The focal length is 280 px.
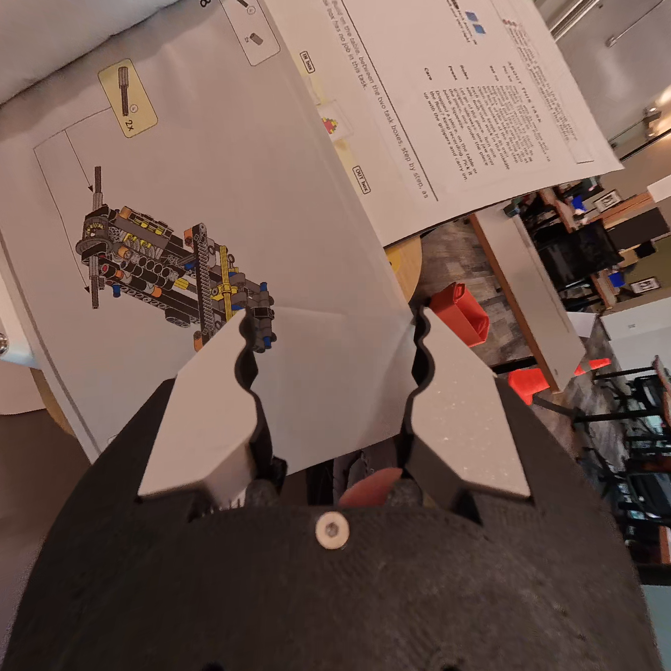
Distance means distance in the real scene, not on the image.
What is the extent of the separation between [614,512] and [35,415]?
4.638 m

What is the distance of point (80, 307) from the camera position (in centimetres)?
15.0

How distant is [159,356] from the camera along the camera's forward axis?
14.9 centimetres

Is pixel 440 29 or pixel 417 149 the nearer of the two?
pixel 417 149

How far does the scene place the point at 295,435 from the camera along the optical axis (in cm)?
15.2

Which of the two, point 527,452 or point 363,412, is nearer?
point 527,452

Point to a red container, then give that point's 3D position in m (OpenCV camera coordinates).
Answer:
[461,316], at (0.845, -0.130, 1.887)

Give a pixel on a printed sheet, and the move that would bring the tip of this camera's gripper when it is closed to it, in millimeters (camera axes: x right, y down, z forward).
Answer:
[472, 109], offset (83, -123, 19)

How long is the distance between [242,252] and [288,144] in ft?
0.200

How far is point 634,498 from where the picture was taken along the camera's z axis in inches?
106.22

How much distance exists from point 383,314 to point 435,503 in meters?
0.091

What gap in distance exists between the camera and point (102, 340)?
5.90 inches

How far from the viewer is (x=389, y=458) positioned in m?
0.288

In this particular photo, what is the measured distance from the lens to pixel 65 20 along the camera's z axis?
139mm

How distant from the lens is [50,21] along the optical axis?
0.138m

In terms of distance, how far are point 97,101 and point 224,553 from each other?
22.5cm

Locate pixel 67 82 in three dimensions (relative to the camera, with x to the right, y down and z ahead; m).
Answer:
(-0.147, -0.139, 0.155)

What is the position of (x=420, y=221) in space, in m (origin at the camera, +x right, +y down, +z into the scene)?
(0.046, -0.061, 0.150)

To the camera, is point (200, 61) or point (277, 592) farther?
point (200, 61)
